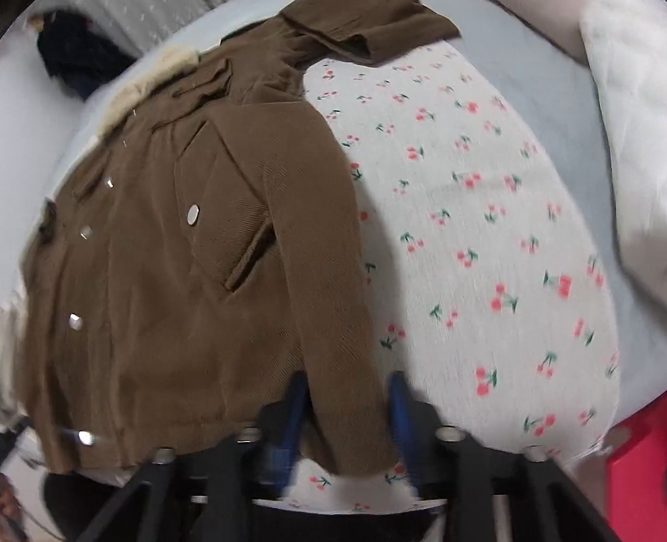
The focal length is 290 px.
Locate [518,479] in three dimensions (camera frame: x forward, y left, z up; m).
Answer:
(0.052, -0.050, -0.055)

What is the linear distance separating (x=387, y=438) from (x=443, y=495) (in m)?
0.046

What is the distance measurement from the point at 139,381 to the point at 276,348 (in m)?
0.106

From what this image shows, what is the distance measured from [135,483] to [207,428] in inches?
3.81

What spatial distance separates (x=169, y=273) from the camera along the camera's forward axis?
0.178 metres

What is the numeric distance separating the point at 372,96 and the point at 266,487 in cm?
26.2

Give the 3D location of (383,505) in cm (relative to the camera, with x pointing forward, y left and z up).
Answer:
(11.4, -2.5, -12.0)

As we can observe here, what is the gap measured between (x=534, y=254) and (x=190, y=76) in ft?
1.496

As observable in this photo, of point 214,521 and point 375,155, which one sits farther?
point 375,155

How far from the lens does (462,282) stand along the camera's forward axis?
14.0 cm

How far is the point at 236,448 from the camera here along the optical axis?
6.8 centimetres

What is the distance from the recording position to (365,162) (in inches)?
7.44

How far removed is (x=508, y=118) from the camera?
16.8 centimetres

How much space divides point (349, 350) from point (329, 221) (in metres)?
0.059

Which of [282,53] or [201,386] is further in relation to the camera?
[282,53]

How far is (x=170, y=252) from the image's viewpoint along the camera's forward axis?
185 mm

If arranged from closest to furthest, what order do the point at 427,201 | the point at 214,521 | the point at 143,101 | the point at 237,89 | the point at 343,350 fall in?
1. the point at 214,521
2. the point at 343,350
3. the point at 427,201
4. the point at 237,89
5. the point at 143,101

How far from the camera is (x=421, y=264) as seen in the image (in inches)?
5.93

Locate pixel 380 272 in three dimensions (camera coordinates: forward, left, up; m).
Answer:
(0.156, -0.025, -0.001)

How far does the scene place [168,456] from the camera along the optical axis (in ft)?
0.202

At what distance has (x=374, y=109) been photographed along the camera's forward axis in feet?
0.682

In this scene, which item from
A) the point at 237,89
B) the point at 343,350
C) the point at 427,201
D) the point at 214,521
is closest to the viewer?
the point at 214,521

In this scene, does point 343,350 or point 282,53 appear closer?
point 343,350
